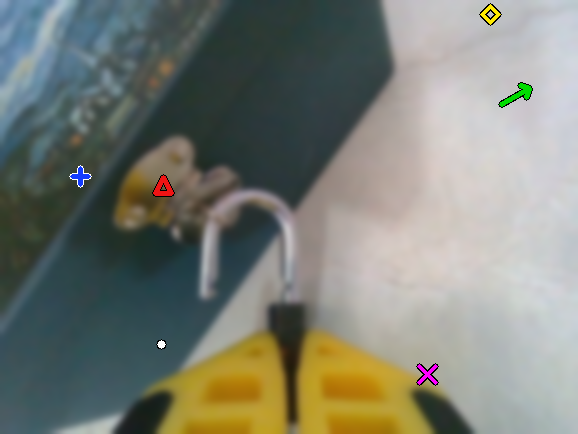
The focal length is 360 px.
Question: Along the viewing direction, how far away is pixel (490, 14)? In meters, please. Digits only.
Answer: 0.123

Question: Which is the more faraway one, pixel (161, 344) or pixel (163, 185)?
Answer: pixel (161, 344)

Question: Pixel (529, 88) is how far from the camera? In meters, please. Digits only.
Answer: 0.111

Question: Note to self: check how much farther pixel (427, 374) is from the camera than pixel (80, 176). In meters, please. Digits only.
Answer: 0.036

